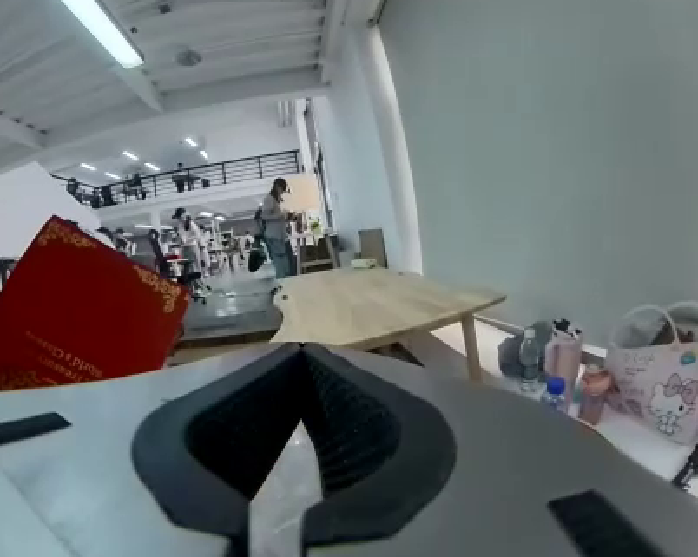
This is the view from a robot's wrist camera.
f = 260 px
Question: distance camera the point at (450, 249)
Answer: 1.51 m

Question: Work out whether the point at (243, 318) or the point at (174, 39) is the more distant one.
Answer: The point at (243, 318)

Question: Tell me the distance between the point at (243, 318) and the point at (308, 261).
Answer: 1.01 m

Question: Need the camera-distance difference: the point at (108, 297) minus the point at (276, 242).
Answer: -2.79 m

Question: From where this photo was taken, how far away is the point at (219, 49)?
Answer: 1.61 m

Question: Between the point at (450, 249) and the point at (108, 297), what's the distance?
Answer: 1.56 m

